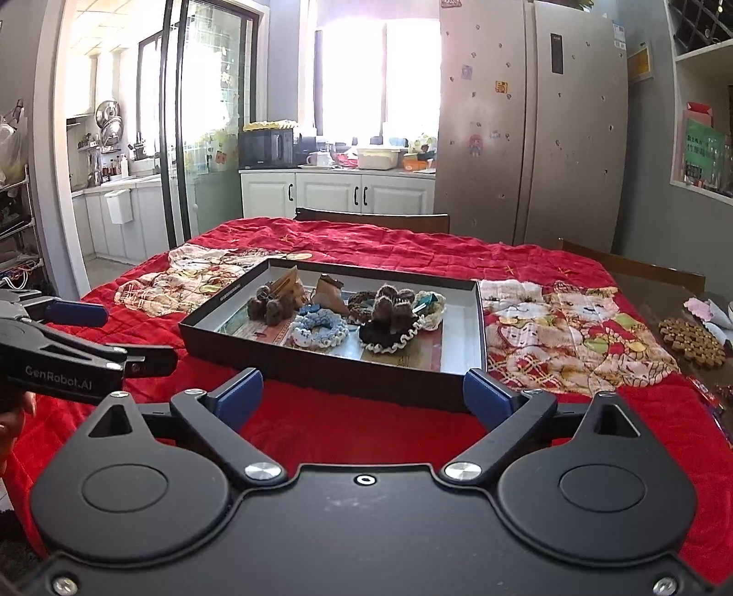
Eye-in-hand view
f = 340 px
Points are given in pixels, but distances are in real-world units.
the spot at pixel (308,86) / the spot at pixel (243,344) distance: 2.482 metres
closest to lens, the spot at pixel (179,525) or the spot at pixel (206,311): the spot at pixel (179,525)
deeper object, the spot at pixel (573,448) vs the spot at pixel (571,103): the spot at pixel (571,103)
